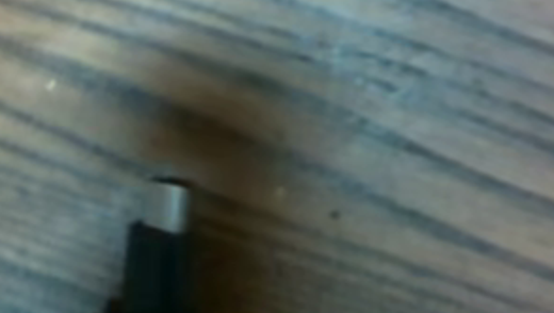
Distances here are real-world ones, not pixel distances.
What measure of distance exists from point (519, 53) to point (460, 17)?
0.011m

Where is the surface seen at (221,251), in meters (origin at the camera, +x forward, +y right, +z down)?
(0.101, -0.009, 0.016)

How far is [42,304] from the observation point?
0.099 metres

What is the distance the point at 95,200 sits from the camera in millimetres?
99

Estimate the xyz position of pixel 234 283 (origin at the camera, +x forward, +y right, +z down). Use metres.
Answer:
(0.101, -0.007, 0.021)

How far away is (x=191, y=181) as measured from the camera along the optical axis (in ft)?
0.328

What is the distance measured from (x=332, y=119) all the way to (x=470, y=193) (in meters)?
0.025

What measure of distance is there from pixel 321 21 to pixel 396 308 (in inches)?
1.87

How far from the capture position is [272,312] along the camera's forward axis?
0.102 meters

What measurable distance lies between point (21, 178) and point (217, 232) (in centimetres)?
3.4

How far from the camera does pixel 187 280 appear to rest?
0.310ft

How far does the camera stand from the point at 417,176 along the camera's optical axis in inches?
4.07

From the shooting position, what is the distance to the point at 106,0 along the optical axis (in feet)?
0.321

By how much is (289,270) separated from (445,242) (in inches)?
0.99

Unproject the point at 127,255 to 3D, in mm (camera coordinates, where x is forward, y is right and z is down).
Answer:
(95, -24, 16)

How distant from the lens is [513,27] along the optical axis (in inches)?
4.10

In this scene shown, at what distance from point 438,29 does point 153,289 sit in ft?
0.199

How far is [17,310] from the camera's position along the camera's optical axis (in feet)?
0.322
